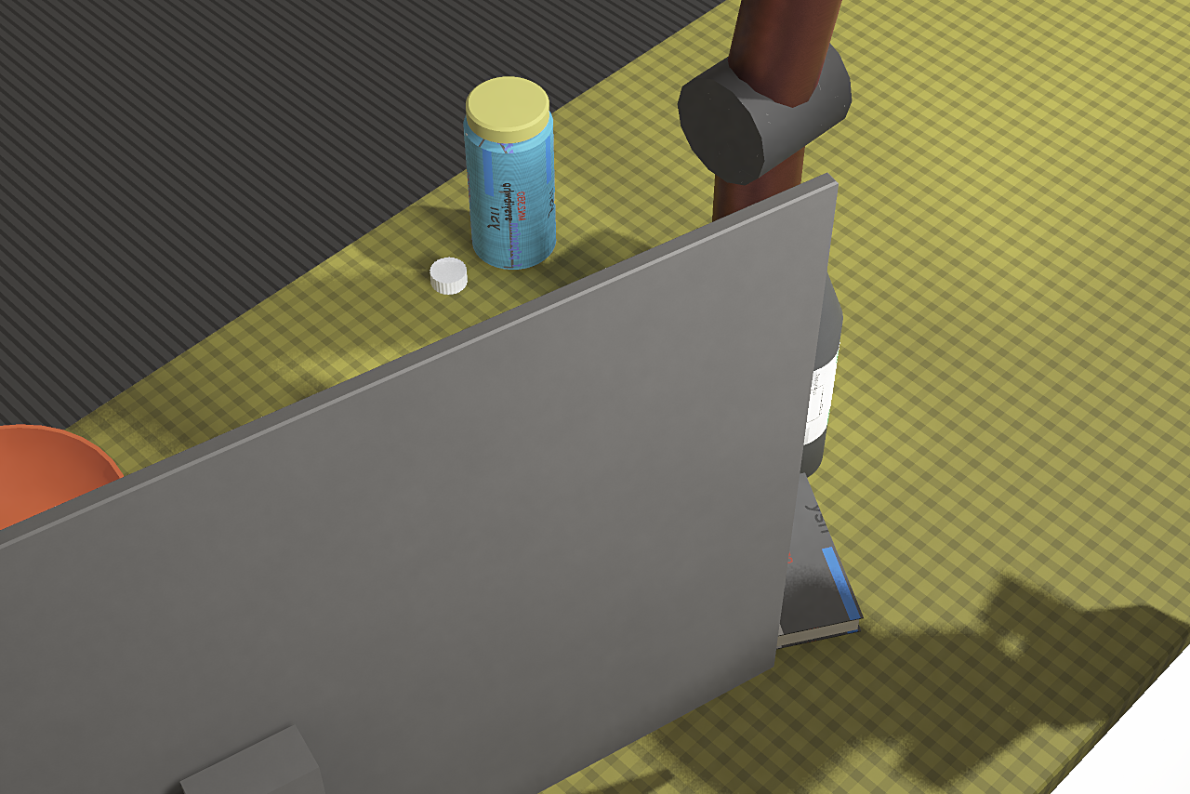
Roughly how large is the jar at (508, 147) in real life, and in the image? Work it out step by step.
Actual span: about 14.8 cm
Opposite edges: (506, 76), (513, 268)
Span in pixels = sqrt((513 - 506)^2 + (268 - 76)^2) = 192 px
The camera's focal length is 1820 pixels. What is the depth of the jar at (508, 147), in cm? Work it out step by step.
Depth = focal length * actual span / span in pixels = 1820 * 14.8 / 192 = 140.3 cm
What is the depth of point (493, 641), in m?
0.856
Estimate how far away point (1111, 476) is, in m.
1.254
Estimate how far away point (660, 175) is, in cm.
145.3
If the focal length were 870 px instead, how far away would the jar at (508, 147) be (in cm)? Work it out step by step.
Depth = focal length * actual span / span in pixels = 870 * 14.8 / 192 = 67.1 cm
